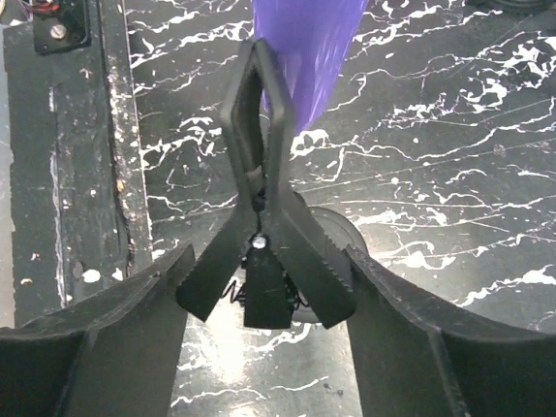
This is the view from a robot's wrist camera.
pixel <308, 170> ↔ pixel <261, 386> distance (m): 0.213
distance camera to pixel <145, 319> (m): 0.094
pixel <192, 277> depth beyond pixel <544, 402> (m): 0.061
